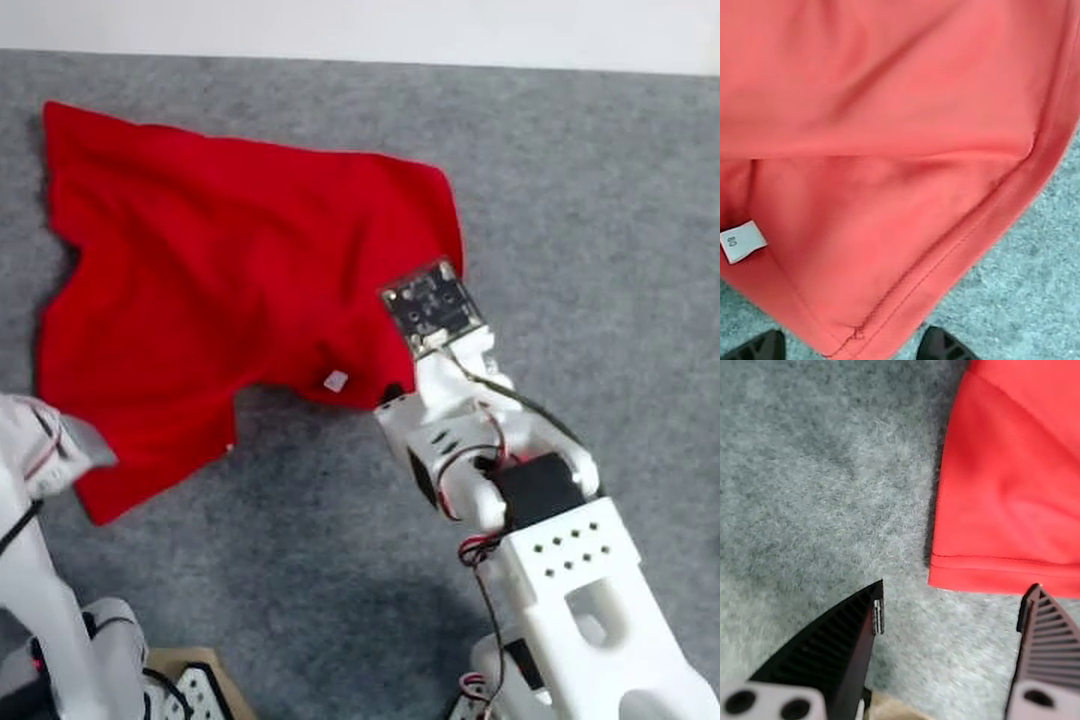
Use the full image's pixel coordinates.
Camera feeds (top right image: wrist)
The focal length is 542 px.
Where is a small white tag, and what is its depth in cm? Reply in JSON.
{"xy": [742, 240], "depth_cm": 19.4}
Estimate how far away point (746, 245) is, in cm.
19.4
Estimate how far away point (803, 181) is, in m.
0.198
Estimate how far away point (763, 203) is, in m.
0.196
